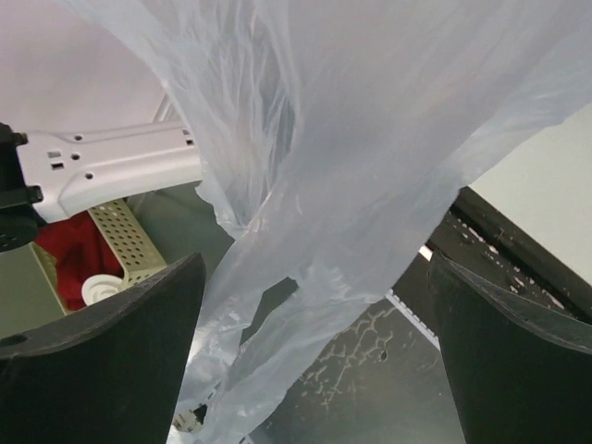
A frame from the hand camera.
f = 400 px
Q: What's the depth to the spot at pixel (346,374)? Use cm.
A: Looks like 51.8 cm.
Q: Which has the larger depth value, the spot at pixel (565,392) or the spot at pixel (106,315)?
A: The spot at pixel (106,315) is further away.
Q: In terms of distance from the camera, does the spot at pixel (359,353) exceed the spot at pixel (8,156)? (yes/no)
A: Yes.
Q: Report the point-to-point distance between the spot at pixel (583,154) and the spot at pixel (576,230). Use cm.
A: Around 7.4 cm, point to point.
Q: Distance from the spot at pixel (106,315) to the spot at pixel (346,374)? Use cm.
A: Looks like 47.4 cm.
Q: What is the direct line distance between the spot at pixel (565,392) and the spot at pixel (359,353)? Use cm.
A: They're about 46.3 cm apart.
